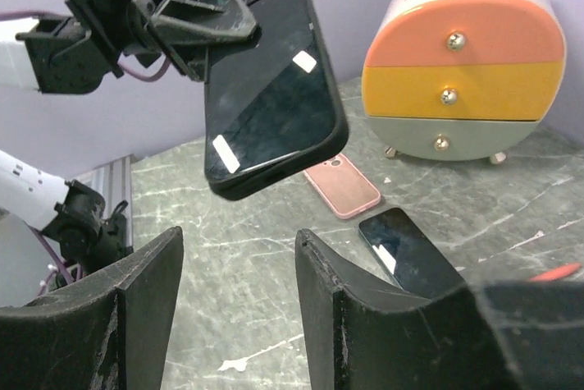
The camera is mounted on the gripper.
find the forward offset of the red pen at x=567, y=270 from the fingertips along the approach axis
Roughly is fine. The red pen at x=567, y=270: 11 cm.
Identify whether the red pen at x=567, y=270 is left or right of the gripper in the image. Right for the red pen at x=567, y=270.
